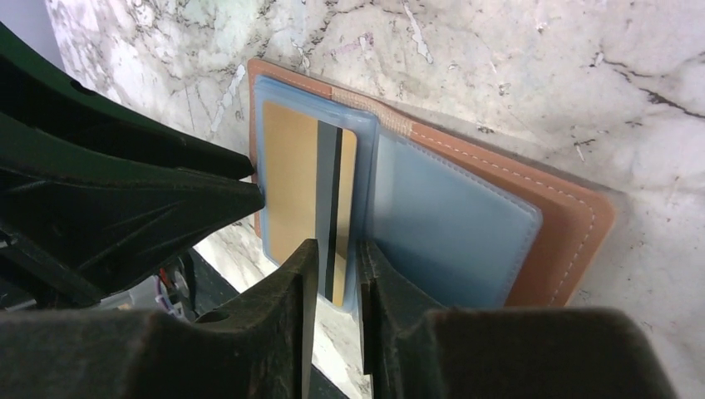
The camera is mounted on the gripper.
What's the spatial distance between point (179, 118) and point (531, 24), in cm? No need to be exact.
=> 25 cm
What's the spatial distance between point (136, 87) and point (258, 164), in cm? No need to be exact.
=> 21 cm
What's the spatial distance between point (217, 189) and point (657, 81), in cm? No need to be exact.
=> 15 cm
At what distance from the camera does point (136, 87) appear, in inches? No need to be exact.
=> 12 in
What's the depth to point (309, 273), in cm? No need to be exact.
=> 12 cm
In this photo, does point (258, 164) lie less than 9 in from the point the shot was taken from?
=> yes
